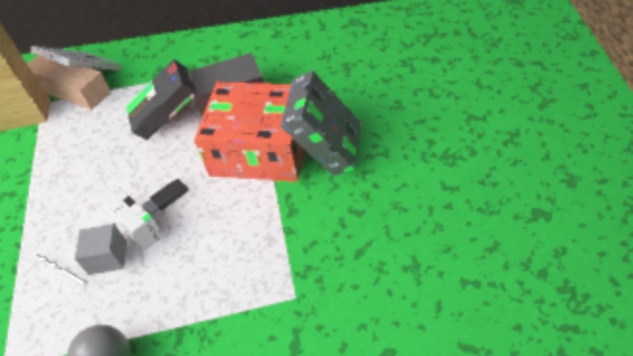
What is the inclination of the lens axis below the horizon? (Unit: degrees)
50 deg.
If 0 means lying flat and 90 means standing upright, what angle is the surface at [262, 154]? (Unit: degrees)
90 deg.
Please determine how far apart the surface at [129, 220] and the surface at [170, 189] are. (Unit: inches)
2.3 inches.
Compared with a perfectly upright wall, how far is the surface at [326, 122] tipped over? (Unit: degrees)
32 deg.
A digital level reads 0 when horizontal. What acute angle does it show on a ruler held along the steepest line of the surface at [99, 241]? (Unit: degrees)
1 deg.
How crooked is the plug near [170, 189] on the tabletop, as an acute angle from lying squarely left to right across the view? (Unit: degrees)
43 deg.
